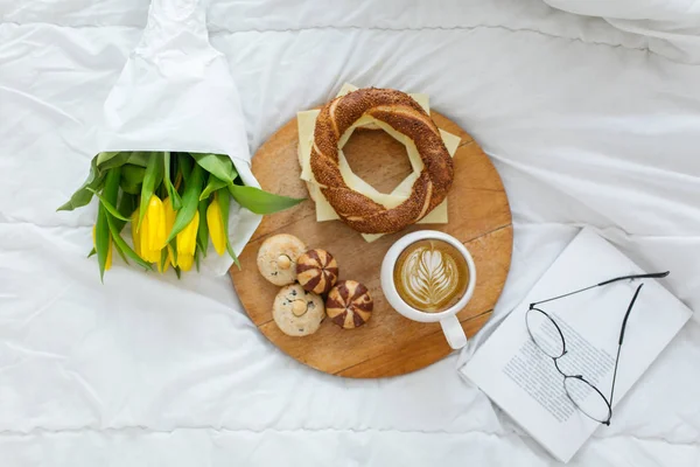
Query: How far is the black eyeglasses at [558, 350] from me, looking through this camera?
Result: About 989 millimeters.
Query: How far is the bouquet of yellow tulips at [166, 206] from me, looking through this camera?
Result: About 939 millimeters.
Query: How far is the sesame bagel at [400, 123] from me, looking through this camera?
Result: About 952 millimeters.
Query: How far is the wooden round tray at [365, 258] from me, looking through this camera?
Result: About 977 millimeters.
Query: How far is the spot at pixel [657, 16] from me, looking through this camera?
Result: About 962 millimeters.
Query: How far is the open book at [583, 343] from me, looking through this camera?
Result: About 991 millimeters.
